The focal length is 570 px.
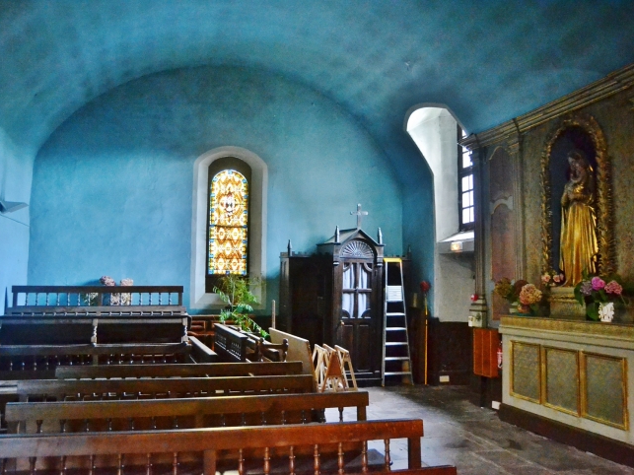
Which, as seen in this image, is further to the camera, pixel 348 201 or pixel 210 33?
pixel 348 201

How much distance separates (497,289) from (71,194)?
20.3ft

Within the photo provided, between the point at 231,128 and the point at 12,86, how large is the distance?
3.50 m

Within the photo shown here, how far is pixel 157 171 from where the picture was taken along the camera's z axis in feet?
29.2

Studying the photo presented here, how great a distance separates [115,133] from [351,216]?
3.96 metres

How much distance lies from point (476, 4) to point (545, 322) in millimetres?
3271

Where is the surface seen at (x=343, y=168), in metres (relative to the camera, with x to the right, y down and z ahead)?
(0.45, -1.18, 9.67)

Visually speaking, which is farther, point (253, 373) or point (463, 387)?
point (463, 387)

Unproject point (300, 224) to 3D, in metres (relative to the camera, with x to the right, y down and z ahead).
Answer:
(-0.28, -0.22, 9.41)

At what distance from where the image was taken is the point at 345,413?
22.5 ft

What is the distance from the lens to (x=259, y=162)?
9.38 meters

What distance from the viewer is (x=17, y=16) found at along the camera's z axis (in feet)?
17.3

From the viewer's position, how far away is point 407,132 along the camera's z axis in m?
8.68

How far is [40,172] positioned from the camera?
331 inches

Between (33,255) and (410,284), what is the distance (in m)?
5.79

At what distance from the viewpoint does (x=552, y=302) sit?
5926 millimetres

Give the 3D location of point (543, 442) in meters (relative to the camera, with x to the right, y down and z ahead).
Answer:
(2.16, 1.96, 5.39)

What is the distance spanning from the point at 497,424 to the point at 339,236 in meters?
3.96

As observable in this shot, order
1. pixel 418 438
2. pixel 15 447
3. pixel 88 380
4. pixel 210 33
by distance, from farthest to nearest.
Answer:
pixel 210 33 > pixel 88 380 > pixel 418 438 > pixel 15 447

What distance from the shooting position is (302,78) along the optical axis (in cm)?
942

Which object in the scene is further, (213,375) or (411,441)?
(213,375)

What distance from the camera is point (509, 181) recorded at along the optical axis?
679cm

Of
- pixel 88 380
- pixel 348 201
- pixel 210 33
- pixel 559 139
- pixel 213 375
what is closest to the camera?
pixel 88 380
